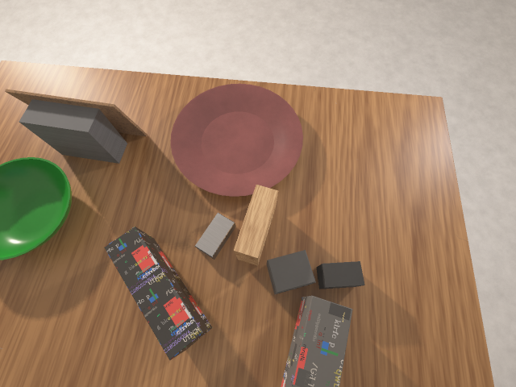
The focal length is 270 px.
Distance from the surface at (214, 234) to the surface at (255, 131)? Roughly 20 cm
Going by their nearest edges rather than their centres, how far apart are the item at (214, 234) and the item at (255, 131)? Roughly 3 cm
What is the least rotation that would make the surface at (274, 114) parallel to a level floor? Roughly 24°
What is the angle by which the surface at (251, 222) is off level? Roughly 0°
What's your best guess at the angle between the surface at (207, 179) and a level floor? Roughly 25°
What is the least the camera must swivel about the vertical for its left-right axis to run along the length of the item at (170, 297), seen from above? Roughly 52°
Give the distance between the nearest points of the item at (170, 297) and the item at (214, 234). Roughly 4 cm
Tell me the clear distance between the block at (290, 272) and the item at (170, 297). Roughly 9 cm
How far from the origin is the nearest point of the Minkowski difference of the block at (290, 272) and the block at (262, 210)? Roughly 1 cm
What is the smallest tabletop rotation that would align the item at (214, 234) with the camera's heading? Roughly 31°
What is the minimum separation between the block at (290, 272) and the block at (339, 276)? Roughly 1 cm
